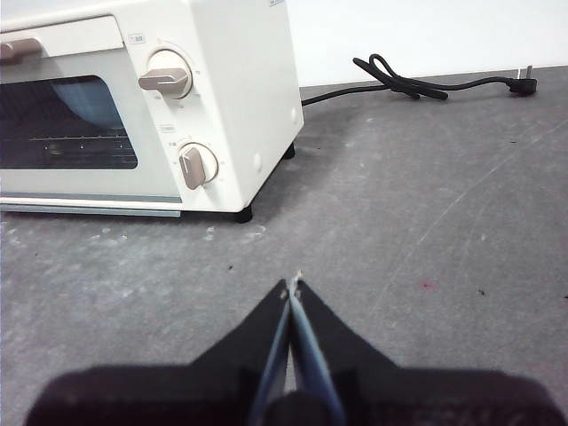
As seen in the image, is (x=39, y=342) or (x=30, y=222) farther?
(x=30, y=222)

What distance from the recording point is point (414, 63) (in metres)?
0.697

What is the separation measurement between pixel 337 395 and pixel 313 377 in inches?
0.80

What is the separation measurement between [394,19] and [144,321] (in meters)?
0.610

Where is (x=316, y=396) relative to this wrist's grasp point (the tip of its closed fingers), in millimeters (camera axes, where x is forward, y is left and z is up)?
(-47, -6, -14)

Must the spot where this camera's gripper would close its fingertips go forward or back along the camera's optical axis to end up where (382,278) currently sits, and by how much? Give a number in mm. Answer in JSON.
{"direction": "forward", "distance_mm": 172}

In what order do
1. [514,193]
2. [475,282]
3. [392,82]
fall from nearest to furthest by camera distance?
[475,282], [514,193], [392,82]

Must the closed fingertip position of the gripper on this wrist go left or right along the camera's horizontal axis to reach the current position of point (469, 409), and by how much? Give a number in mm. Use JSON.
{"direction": "right", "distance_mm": 23}

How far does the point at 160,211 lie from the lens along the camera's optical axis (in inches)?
15.69

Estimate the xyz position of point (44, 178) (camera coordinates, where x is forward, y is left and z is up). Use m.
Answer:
(0.424, 0.259, 0.034)

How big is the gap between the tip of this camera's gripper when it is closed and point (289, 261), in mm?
206

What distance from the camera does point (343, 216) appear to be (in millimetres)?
384

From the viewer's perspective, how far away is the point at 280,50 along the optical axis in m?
0.424

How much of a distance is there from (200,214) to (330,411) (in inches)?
14.58

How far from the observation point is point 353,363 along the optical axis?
0.080 meters

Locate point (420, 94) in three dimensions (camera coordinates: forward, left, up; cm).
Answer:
(62.9, -20.2, 18.3)

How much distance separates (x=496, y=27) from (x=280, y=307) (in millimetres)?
697

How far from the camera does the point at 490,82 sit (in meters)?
0.627

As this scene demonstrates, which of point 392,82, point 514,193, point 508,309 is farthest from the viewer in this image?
point 392,82

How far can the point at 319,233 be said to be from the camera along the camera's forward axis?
1.203 feet

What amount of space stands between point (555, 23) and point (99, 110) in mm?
656

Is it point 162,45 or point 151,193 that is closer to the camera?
point 162,45

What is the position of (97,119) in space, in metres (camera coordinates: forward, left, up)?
(0.357, 0.172, 0.082)

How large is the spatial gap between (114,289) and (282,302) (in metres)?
0.280

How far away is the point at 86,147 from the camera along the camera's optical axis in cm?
38.2

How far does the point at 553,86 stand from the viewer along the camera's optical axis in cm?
57.6
